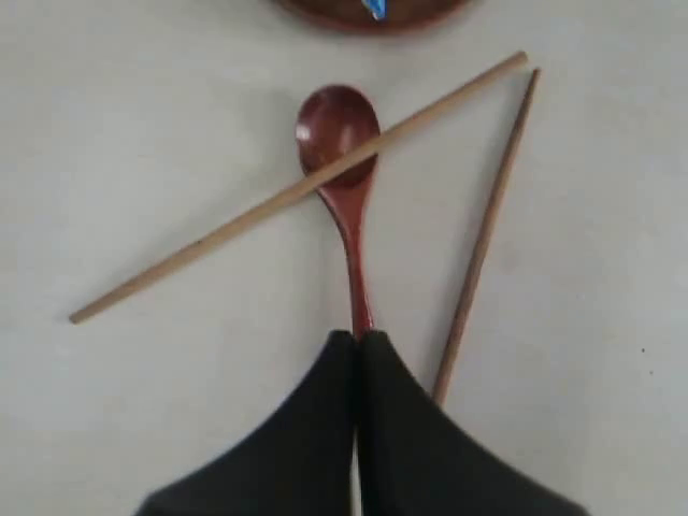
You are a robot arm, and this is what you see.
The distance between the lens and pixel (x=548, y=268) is 282 mm.
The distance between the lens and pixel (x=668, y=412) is 289 mm.
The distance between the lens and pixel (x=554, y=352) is 279 mm.
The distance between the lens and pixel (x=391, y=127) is 261 mm.
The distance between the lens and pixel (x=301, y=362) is 253 mm.
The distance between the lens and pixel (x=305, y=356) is 253 mm.
